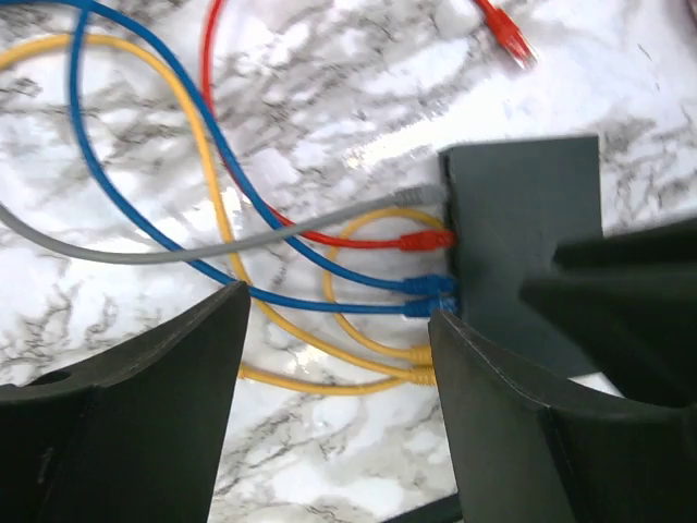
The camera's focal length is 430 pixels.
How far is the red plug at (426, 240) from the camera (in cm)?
27.4
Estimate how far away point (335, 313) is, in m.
0.28
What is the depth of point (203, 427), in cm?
11.5
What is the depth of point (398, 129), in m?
0.28
